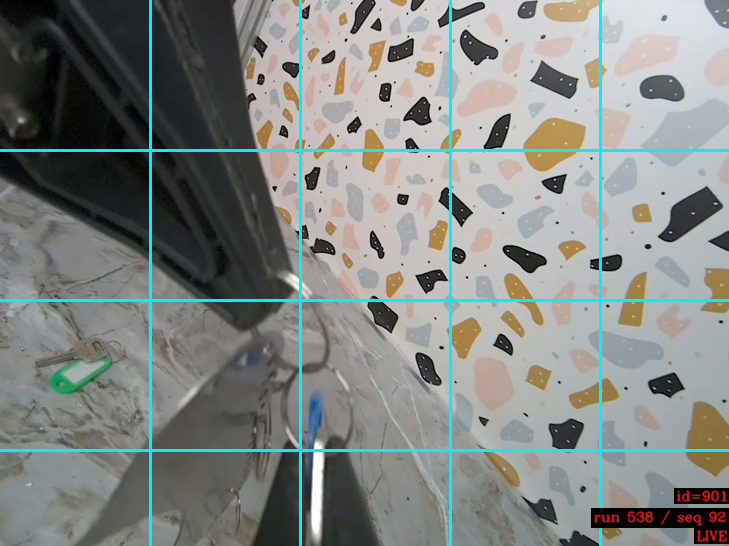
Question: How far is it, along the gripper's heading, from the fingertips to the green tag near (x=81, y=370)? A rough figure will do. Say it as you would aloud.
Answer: Nineteen centimetres.

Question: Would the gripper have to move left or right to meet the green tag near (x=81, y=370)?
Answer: Left.

